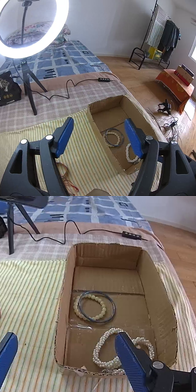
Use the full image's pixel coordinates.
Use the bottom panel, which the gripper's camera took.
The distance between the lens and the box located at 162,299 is 259 mm.
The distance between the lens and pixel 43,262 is 361 mm.
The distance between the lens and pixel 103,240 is 462 mm.
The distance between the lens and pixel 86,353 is 226 mm.
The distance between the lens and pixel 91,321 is 261 mm.
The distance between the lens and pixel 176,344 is 191 mm.
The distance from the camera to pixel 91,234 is 488 mm.
